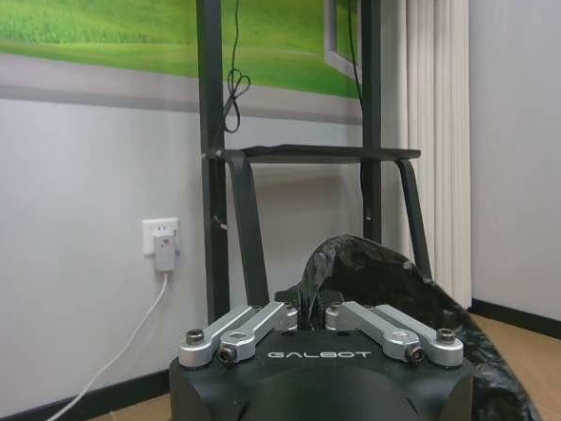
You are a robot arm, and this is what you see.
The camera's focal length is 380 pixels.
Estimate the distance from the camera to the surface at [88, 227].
0.821 meters
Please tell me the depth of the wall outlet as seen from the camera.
0.885 meters
